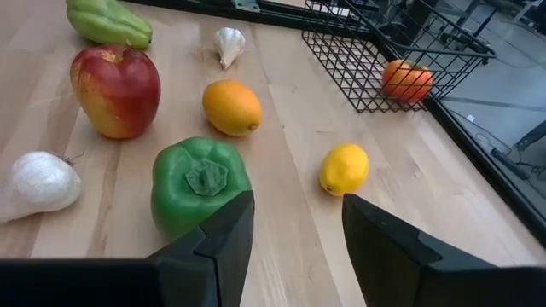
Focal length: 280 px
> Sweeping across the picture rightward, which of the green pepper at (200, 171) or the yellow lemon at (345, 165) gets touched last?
The yellow lemon
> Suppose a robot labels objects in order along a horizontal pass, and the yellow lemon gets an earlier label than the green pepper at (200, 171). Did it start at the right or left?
Right
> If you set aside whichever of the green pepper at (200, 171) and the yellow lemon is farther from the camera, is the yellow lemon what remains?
No
